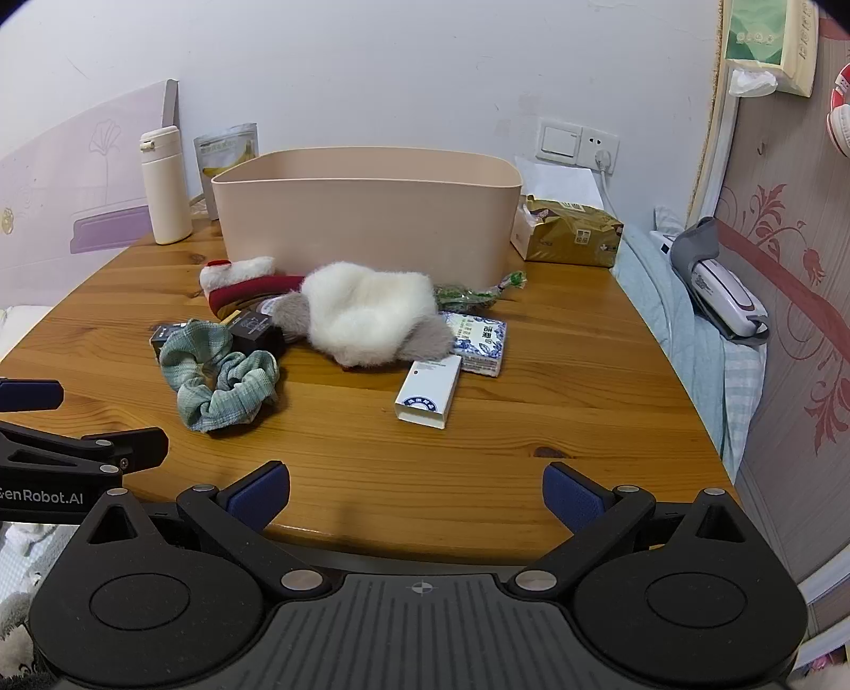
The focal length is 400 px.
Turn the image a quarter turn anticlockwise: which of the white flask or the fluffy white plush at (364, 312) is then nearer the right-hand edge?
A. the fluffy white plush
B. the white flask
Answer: A
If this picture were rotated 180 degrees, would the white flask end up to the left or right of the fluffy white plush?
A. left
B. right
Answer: B
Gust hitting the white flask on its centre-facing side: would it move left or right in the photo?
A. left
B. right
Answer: A
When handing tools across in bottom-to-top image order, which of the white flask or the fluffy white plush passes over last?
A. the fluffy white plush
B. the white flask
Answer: B
